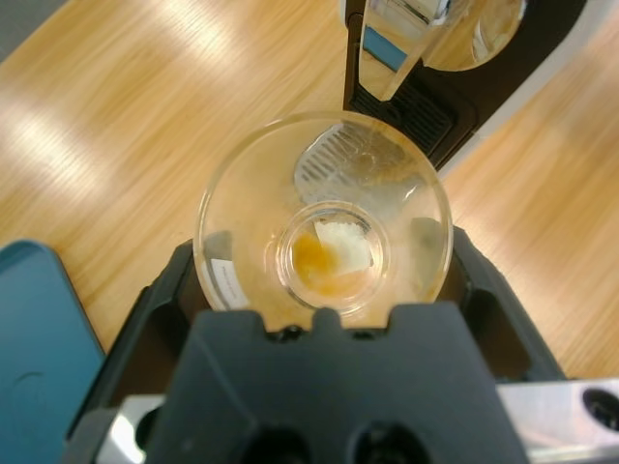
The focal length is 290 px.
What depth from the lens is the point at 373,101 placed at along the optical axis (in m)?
0.172

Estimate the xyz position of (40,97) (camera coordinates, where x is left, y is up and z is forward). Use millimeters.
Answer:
(268, 150, 270)

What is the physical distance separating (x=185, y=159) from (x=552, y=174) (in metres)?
0.331

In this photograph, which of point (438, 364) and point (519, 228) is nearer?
point (438, 364)

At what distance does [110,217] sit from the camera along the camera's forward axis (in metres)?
0.257

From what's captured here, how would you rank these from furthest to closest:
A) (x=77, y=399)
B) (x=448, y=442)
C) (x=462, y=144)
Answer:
(x=77, y=399) → (x=462, y=144) → (x=448, y=442)

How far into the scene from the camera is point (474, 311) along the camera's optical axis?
8.5cm

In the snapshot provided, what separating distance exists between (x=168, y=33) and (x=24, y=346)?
317 millimetres

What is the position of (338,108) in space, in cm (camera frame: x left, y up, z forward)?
(-2.1, 13.1, 26.4)

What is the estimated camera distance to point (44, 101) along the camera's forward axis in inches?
10.60

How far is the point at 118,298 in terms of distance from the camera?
249 mm

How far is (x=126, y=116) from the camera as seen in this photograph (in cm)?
26.6

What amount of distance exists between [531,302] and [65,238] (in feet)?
1.348

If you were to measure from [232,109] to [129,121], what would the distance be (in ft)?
0.319

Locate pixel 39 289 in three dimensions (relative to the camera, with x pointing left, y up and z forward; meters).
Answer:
(0.244, -0.034, 0.249)

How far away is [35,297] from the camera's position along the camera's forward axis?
0.816 ft

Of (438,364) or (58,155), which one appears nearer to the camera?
(438,364)

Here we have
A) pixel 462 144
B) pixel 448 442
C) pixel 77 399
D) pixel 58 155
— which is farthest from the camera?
pixel 58 155

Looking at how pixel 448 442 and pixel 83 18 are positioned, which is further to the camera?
pixel 83 18

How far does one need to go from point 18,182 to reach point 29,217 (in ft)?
0.121

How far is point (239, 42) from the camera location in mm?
273

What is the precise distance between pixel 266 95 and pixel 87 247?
212 mm

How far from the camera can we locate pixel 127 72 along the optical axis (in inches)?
10.66
